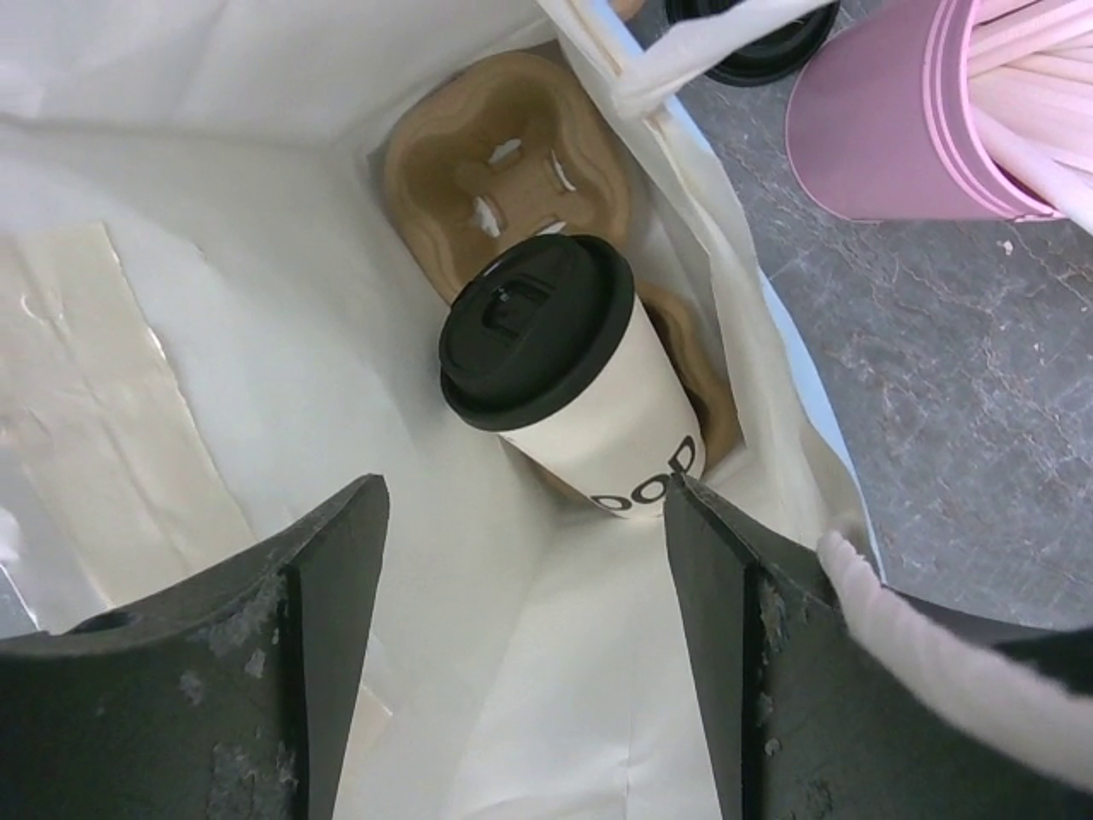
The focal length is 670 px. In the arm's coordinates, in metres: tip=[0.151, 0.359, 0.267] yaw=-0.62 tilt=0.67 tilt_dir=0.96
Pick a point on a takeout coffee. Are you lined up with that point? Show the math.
Takeout coffee: pixel (555, 366)
Spot straight below the gripper: (537, 412)
Gap right in the picture: about 0.007 m
Gap up in the picture: about 0.017 m
Picture right, in the arm's axes = (cos(yaw), sin(yaw)) = (cos(-0.62), sin(-0.62)) = (0.814, -0.581)
Picture up, in the arm's axes = (-sin(yaw), cos(yaw)) = (0.581, 0.814)
Move = gap right * picture right + gap up * picture up = 0.007 * (0.814, -0.581) + 0.017 * (0.581, 0.814) = (0.016, 0.010) m
Goal = tip + move = (0.151, 0.359) + (0.016, 0.010) = (0.167, 0.369) m
Distance to move = sqrt(0.016^2 + 0.010^2) = 0.019 m
Lined up (within 0.02 m)? 0.019 < 0.02, so yes
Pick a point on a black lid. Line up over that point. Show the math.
Black lid: pixel (552, 320)
Spot straight below the gripper: (537, 412)
Gap right in the picture: about 0.006 m
Gap up in the picture: about 0.035 m
Picture right, in the arm's axes = (cos(yaw), sin(yaw)) = (cos(-0.62), sin(-0.62)) = (0.814, -0.581)
Picture up, in the arm's axes = (-sin(yaw), cos(yaw)) = (0.581, 0.814)
Move = gap right * picture right + gap up * picture up = 0.006 * (0.814, -0.581) + 0.035 * (0.581, 0.814) = (0.025, 0.025) m
Goal = tip + move = (0.151, 0.359) + (0.025, 0.025) = (0.176, 0.384) m
Distance to move = sqrt(0.025^2 + 0.025^2) = 0.035 m
Lined up already (within 0.02 m)? 0.035 >= 0.02, so no
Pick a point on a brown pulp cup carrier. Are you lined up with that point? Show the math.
Brown pulp cup carrier: pixel (468, 197)
Spot straight below the gripper: (537, 412)
Gap right in the picture: about -0.035 m
Gap up in the picture: about 0.090 m
Picture right, in the arm's axes = (cos(yaw), sin(yaw)) = (cos(-0.62), sin(-0.62)) = (0.814, -0.581)
Picture up, in the arm's axes = (-sin(yaw), cos(yaw)) = (0.581, 0.814)
Move = gap right * picture right + gap up * picture up = -0.035 * (0.814, -0.581) + 0.090 * (0.581, 0.814) = (0.024, 0.094) m
Goal = tip + move = (0.151, 0.359) + (0.024, 0.094) = (0.175, 0.453) m
Distance to move = sqrt(0.024^2 + 0.094^2) = 0.097 m
Lined up (within 0.02 m)? 0.097 >= 0.02, so no
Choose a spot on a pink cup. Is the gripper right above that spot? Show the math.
Pink cup: pixel (882, 144)
Spot straight below the gripper: (537, 412)
Gap right in the picture: about 0.145 m
Gap up in the picture: about 0.106 m
Picture right, in the arm's axes = (cos(yaw), sin(yaw)) = (cos(-0.62), sin(-0.62)) = (0.814, -0.581)
Picture up, in the arm's axes = (-sin(yaw), cos(yaw)) = (0.581, 0.814)
Move = gap right * picture right + gap up * picture up = 0.145 * (0.814, -0.581) + 0.106 * (0.581, 0.814) = (0.180, 0.002) m
Goal = tip + move = (0.151, 0.359) + (0.180, 0.002) = (0.331, 0.361) m
Distance to move = sqrt(0.180^2 + 0.002^2) = 0.180 m
Lined up (within 0.02 m)? 0.180 >= 0.02, so no
